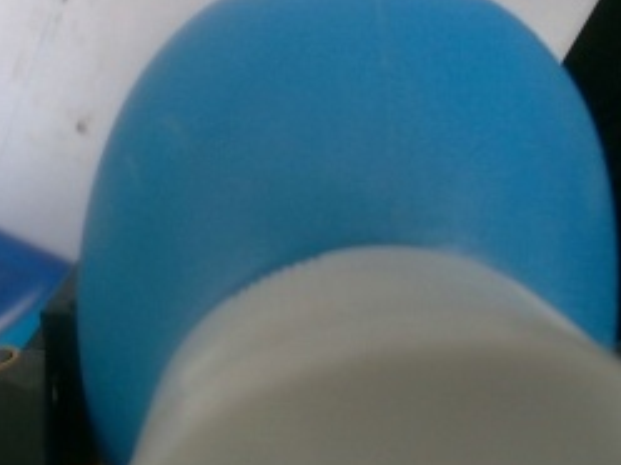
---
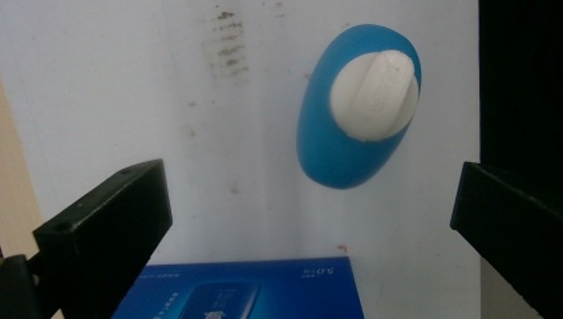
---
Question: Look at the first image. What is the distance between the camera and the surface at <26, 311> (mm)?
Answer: about 261 mm

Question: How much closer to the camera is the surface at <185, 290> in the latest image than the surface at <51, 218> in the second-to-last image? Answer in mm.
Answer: 50 mm

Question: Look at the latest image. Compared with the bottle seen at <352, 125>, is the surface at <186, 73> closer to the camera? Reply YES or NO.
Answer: NO

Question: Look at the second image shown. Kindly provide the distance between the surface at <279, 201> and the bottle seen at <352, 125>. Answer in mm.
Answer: about 214 mm

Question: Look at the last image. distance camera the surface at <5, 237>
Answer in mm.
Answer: about 360 mm

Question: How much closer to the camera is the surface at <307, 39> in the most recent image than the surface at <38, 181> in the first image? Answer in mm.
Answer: 46 mm

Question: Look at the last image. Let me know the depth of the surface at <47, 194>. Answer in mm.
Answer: about 342 mm

